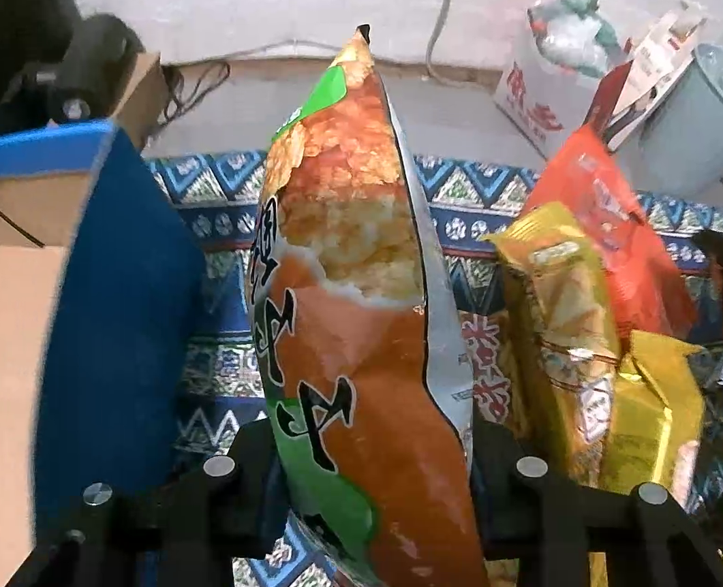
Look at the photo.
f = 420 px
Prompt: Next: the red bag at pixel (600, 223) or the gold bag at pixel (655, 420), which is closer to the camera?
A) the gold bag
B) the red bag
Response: A

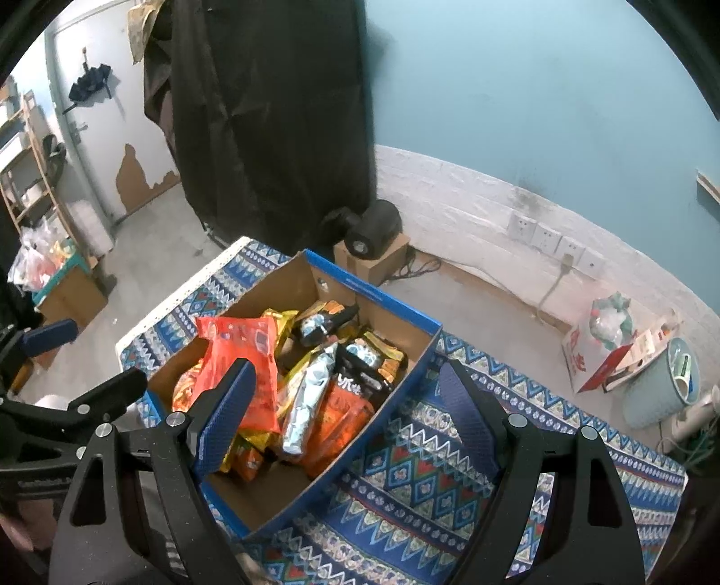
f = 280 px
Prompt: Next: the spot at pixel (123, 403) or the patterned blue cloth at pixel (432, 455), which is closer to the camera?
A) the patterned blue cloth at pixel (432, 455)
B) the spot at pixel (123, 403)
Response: B

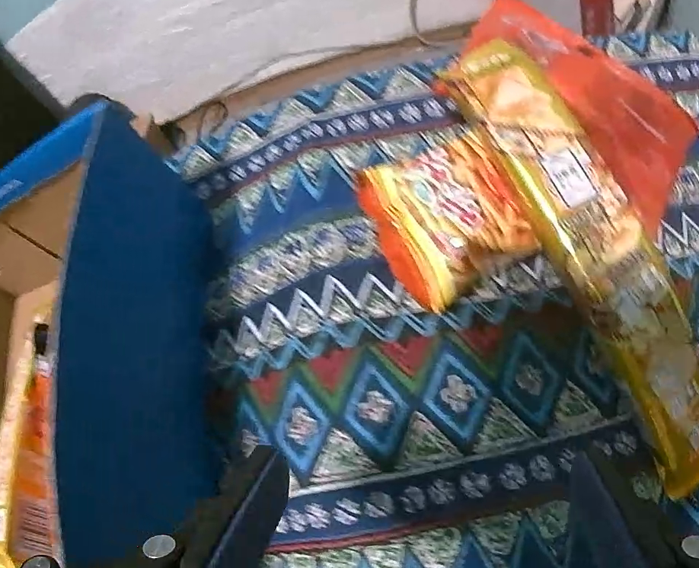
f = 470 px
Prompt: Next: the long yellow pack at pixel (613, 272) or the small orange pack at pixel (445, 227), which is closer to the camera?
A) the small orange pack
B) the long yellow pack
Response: B

